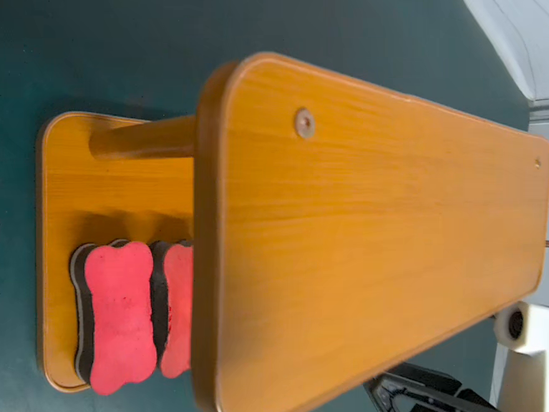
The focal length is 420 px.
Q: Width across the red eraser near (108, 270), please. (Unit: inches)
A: 1.4 inches.
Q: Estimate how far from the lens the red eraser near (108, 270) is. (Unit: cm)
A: 20.9 centimetres.
